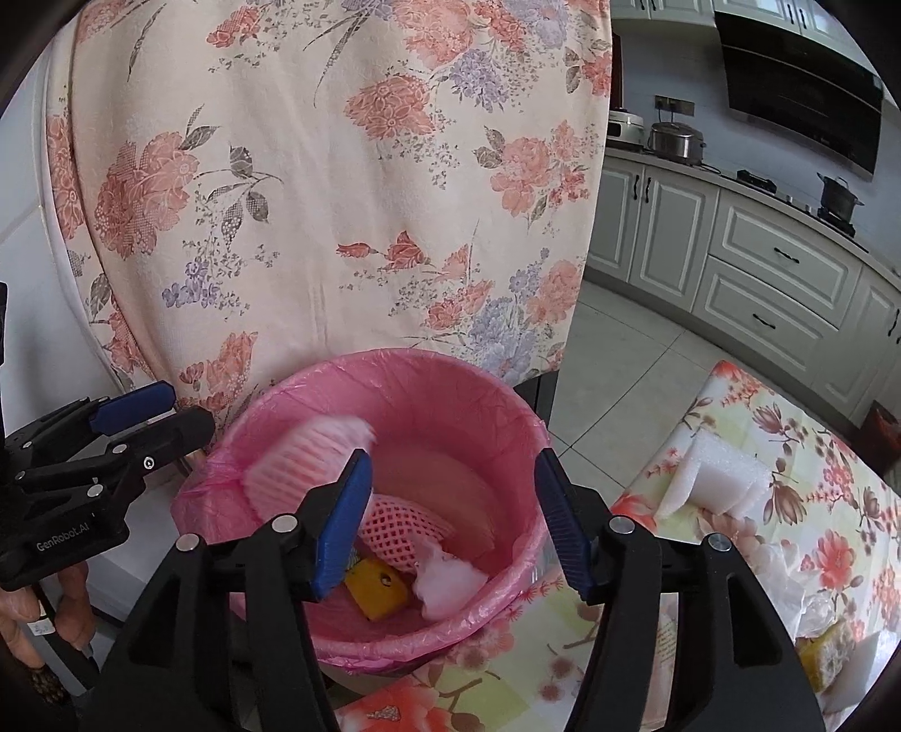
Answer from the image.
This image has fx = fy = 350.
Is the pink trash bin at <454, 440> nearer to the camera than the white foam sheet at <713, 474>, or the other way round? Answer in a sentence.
The white foam sheet sits closer.
